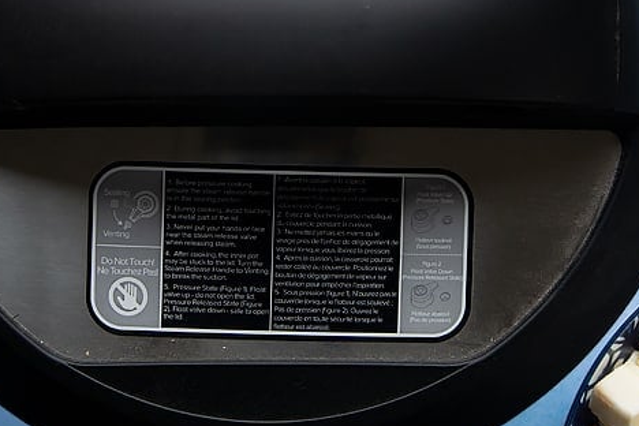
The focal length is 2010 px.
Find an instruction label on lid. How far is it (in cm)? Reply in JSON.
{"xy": [279, 253], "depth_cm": 62.5}
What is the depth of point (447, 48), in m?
0.576
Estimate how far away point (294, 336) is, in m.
0.626
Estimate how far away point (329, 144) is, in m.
0.620
